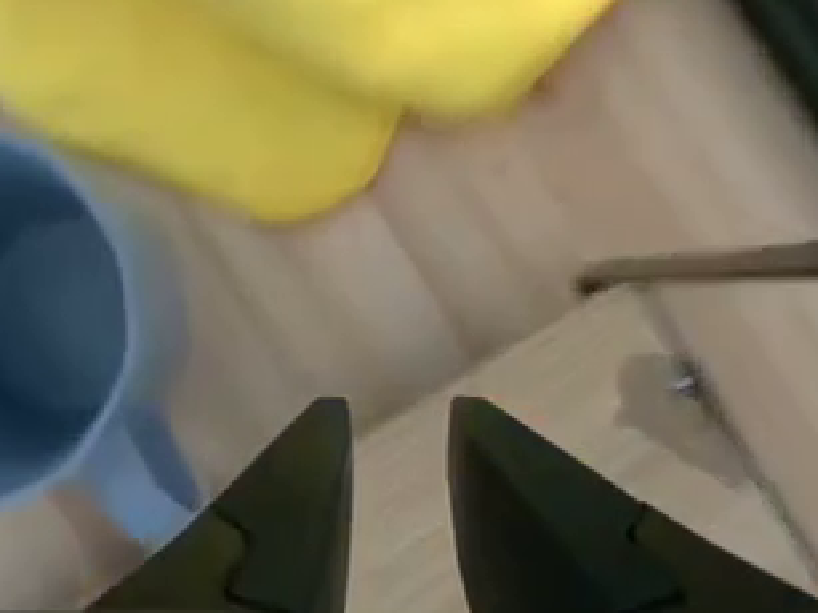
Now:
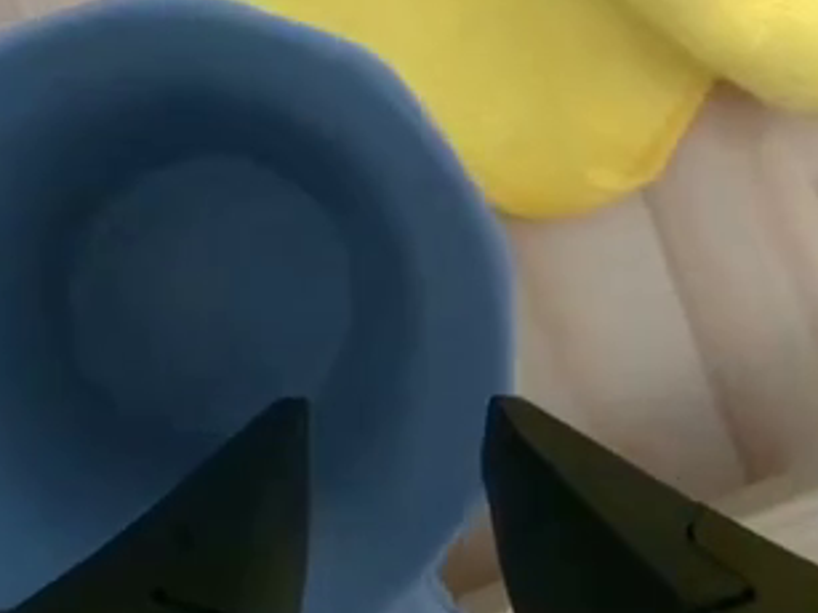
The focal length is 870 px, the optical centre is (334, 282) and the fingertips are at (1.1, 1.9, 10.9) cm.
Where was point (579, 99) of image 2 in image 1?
[303, 141]
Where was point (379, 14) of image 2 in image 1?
[151, 107]
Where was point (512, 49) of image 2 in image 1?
[251, 116]
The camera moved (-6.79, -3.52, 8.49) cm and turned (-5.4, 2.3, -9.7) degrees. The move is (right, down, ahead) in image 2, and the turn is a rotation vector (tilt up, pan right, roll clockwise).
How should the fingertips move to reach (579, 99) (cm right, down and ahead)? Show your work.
Same point in image 1: (303, 141)
Lens distortion: small
Corrected for the turn = (303, 141) rotated by (5.4, -2.3, 9.7) degrees = (299, 49)
Disparity in x = 299 - 579 = -280 px
Pixels from centre = 299 - 334 = -35 px
Depth = (focal length · move right - pixels from centre · move ahead) / disparity = (870 · (-6.79) - (-35) · 8.49) / (-280) = (-5907.3 - (-297.15)) / (-280) = -5610.15 / (-280) = 20.0 cm
Right of the camera = (x - centre x) · depth / focal length = (579 - 334) · 20.0 / 870 = 5.6 cm
Down from the camera = (y - centre y) · depth / focal length = (99 - 282) · 20.0 / 870 = -4.2 cm
Offset = (right, down, depth) - fingertips = (5.6, -4.2, 20.0) - (1.1, 1.9, 10.9) = (4.5, -6.1, 9.1) cm
If I closed now, would that point be between the fingertips? no
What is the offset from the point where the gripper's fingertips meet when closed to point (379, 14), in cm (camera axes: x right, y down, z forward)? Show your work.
Same point in image 1: (151, 107)
Lens distortion: small
Corrected for the turn = (151, 107) rotated by (5.4, -2.3, 9.7) degrees = (150, -14)
Disparity in x = 150 - 379 = -229 px
Pixels from centre = 150 - 334 = -184 px
Depth = (focal length · move right - pixels from centre · move ahead) / disparity = (870 · (-6.79) - (-184) · 8.49) / (-229) = (-5907.3 - (-1562.16)) / (-229) = -4345.14 / (-229) = 19.0 cm
Right of the camera = (x - centre x) · depth / focal length = (379 - 334) · 19.0 / 870 = 1.0 cm
Down from the camera = (y - centre y) · depth / focal length = (14 - 282) · 19.0 / 870 = -5.9 cm
Offset = (right, down, depth) - fingertips = (1.0, -5.9, 19.0) - (1.1, 1.9, 10.9) = (-0.1, -7.8, 8.1) cm
If I closed now, would that point be between the fingertips? no
